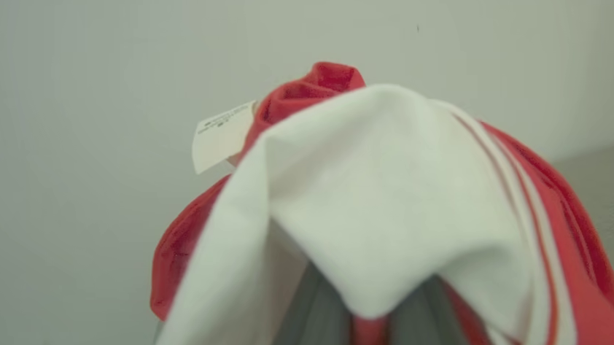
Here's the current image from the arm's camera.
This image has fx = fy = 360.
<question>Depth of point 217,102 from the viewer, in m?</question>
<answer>0.420 meters</answer>
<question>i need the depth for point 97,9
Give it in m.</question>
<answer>0.358 meters</answer>
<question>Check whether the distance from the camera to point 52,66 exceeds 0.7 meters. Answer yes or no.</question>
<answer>No</answer>
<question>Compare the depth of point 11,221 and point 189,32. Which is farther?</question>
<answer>Point 11,221</answer>
